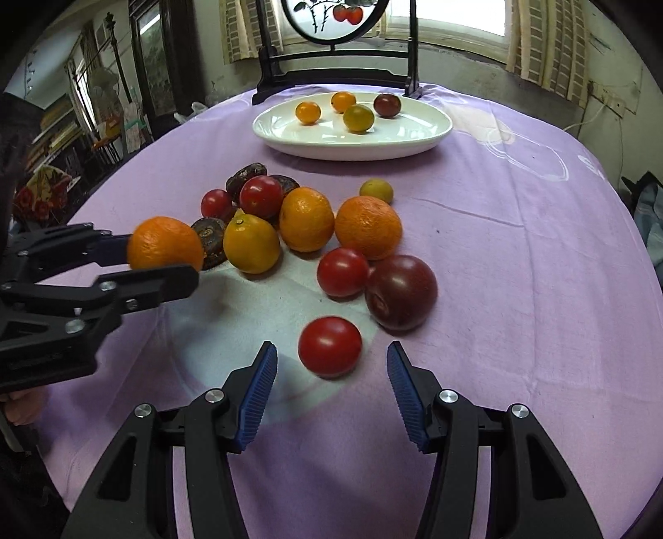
> Does the red tomato seen at 330,343 measure less than 0.07 metres from side to side? (Y/N)
Y.
> Between the white plate and the fruit seen at 369,227, which is further from where the shot was taken? Reply in plain English.
When the fruit seen at 369,227 and the white plate are compared by camera distance, the farther is the white plate.
